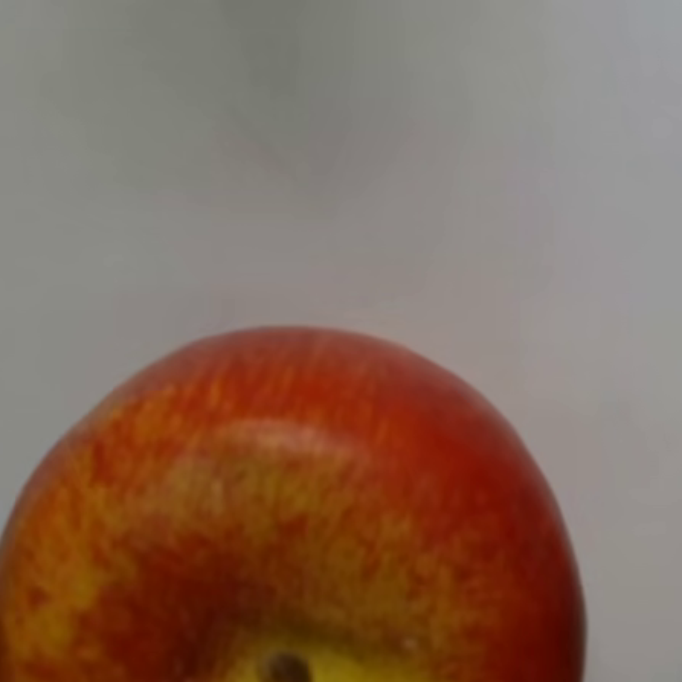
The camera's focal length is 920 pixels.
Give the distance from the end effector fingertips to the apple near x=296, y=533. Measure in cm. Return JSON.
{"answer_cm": 2.4}
